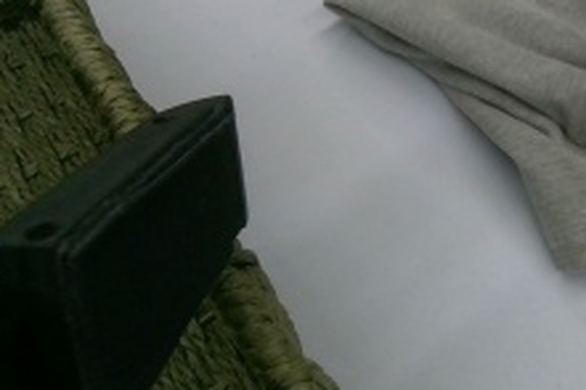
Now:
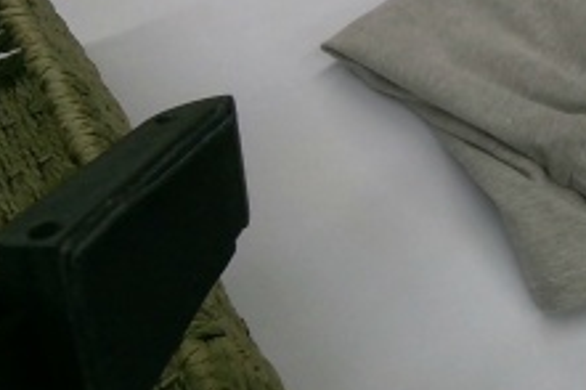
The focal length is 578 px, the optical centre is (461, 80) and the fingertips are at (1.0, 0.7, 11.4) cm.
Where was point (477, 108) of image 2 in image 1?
[493, 64]
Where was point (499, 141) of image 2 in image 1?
[516, 99]
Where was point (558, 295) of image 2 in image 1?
[581, 255]
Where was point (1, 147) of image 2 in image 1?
out of view
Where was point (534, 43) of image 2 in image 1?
[546, 3]
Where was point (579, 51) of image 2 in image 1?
out of view
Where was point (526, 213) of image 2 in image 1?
[546, 171]
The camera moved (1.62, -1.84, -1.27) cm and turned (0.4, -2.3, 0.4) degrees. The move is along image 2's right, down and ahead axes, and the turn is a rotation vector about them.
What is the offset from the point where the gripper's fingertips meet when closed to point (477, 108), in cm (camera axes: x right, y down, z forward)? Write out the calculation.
In image 1: (493, 64)
Lens distortion: small
Without the rotation = (493, 64) rotated by (-0.4, 2.3, -0.4) degrees = (516, 68)
Shift in y = 68 - 108 = -40 px
Pixels from centre = 68 - 80 = -12 px
Depth = (focal length × move down - pixels from centre × move ahead) / shift = (578 × (-1.84) - (-12) × (-1.27)) / (-40) = (-1063.52 - 15.24) / (-40) = -1078.76 / (-40) = 27.0 cm
Right of the camera = (x - centre x) × depth / focal length = (477 - 461) × 27.0 / 578 = 0.7 cm
Down from the camera = (y - centre y) × depth / focal length = (108 - 80) × 27.0 / 578 = 1.3 cm
From the fingertips = (right, down, depth) - fingertips = (0.7, 1.3, 27.0) - (1.0, 0.7, 11.4) = (-0.3, 0.6, 15.6) cm
Is that point where the fingertips would close? no
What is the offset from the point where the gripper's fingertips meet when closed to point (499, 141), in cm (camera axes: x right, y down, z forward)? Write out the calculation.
In image 1: (516, 99)
Lens distortion: small
Without the rotation = (516, 99) rotated by (-0.4, 2.3, -0.4) degrees = (540, 103)
Shift in x = 540 - 499 = 41 px
Pixels from centre = 540 - 461 = 79 px
Depth = (focal length × move right - pixels from centre × move ahead) / shift = (578 × 1.62 - 79 × (-1.27)) / 41 = (936.36 - (-100.33)) / 41 = 1036.69 / 41 = 25.3 cm
Right of the camera = (x - centre x) × depth / focal length = (499 - 461) × 25.3 / 578 = 1.7 cm
Down from the camera = (y - centre y) × depth / focal length = (141 - 80) × 25.3 / 578 = 2.7 cm
From the fingertips = (right, down, depth) - fingertips = (1.7, 2.7, 25.3) - (1.0, 0.7, 11.4) = (0.7, 2.0, 13.9) cm
Is that point where the fingertips would close? no
